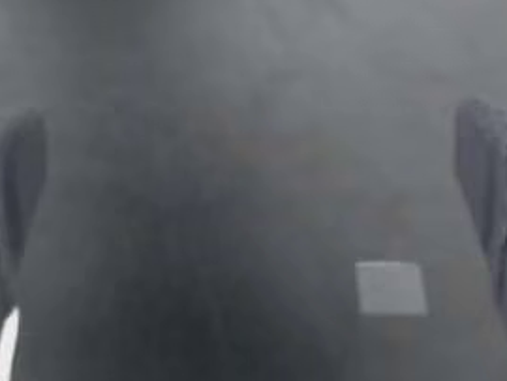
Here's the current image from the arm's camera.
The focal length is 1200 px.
The tape square located at [393, 286]: how wide (centimetres)? A rough figure will do. Format: JSON
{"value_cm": 2}

please estimate depth for the tape square located at [393, 286]
Give it in centimetres. A rough figure will do. Format: JSON
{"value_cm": 33}

